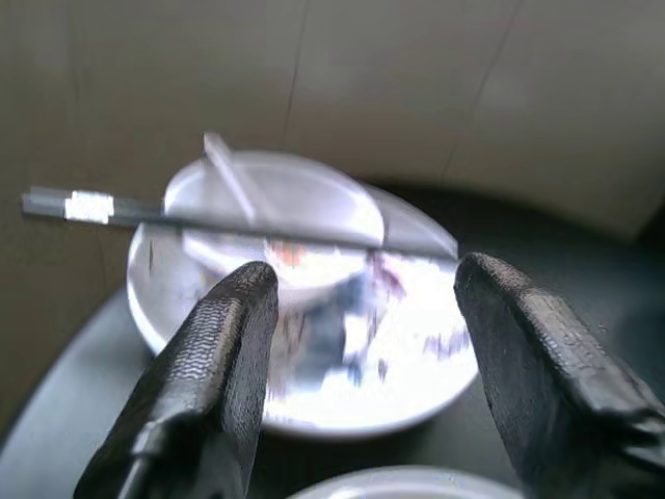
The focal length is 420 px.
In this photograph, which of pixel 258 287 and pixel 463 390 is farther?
pixel 463 390

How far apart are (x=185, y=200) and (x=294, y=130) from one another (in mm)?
201

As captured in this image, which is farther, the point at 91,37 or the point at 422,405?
the point at 91,37

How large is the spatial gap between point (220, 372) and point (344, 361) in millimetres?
175

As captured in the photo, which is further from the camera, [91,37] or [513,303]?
[91,37]

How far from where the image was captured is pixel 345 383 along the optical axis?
214 mm

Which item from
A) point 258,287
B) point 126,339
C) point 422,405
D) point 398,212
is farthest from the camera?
point 398,212

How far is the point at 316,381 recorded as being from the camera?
21.4 cm

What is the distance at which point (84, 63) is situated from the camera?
363 millimetres

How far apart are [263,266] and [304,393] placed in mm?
125

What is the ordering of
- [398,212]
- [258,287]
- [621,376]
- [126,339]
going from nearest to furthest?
[621,376]
[258,287]
[126,339]
[398,212]

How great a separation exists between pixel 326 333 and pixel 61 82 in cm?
32.9

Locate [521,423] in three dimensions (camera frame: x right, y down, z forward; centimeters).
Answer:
(3.2, 3.0, 7.1)

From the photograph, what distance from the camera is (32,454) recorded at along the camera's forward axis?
6.72 inches

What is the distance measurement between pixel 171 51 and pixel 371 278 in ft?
0.87

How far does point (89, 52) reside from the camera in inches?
14.09

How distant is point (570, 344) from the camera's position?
6.3cm

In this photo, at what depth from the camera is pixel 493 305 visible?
0.08 meters

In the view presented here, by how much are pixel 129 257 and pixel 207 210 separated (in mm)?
58

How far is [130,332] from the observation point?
0.23 m

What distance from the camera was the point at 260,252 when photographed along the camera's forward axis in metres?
0.23

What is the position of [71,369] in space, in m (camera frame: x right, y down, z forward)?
(-0.128, 0.062, 0.206)

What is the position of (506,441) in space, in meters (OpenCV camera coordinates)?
(0.032, 0.036, 0.077)
